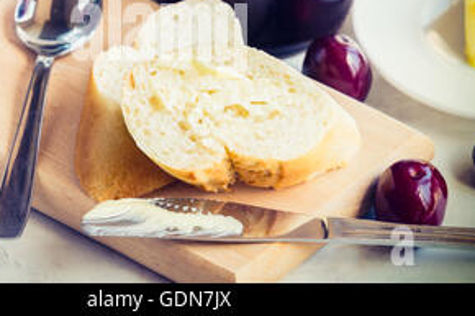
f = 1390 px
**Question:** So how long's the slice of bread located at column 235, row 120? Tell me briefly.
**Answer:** Roughly 3.3 inches at its longest.

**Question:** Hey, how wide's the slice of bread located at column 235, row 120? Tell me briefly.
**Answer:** Around 2.0 inches, I'd say.

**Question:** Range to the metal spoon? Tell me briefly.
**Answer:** It's about 21.4 inches away.

